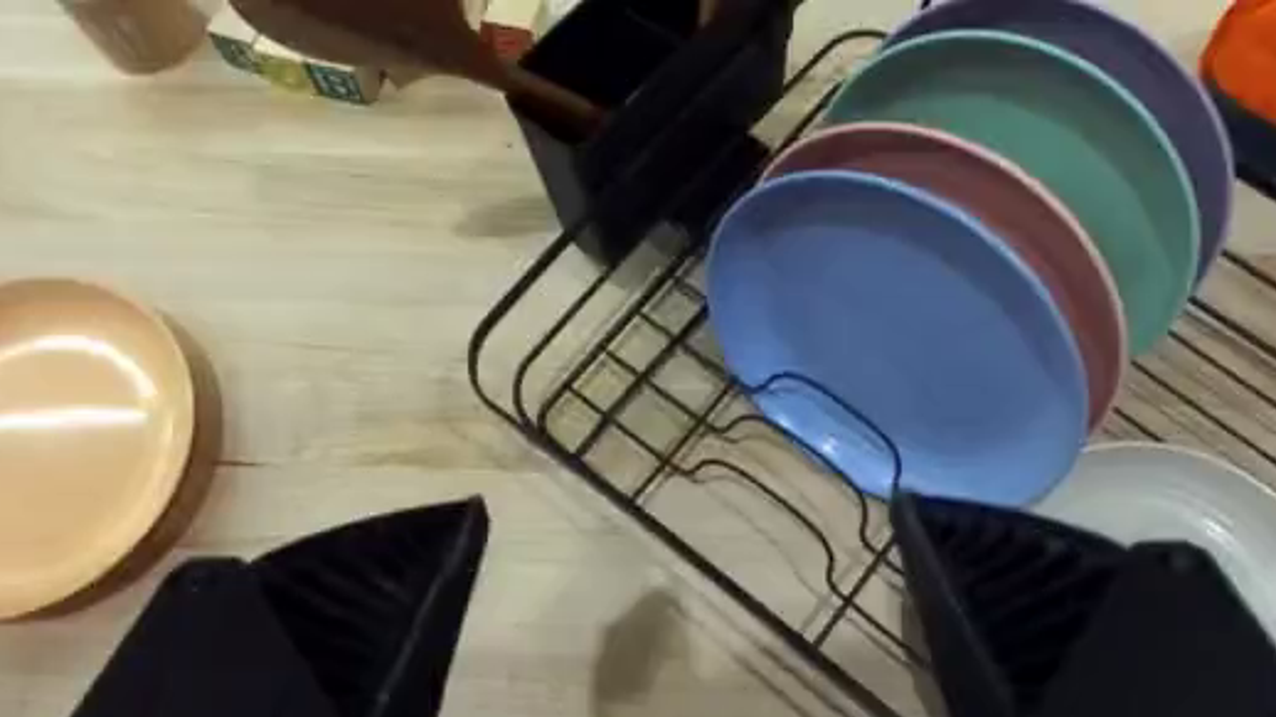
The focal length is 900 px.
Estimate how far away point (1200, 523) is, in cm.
42.8
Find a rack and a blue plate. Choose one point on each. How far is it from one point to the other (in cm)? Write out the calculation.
Rack: pixel (597, 370), depth ≈ 47.6 cm
Blue plate: pixel (875, 296), depth ≈ 38.5 cm
Difference in the image plane ≈ 12.9 cm
Depth difference = 47.6 - 38.5 = 9.1 cm
Distance = √(difference in the image plane² + depth difference²) = √(12.9² + 9.1²) = 15.8 cm
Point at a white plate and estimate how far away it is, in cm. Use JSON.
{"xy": [1144, 491], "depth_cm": 42.9}
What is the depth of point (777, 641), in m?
0.434
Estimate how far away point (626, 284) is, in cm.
49.4
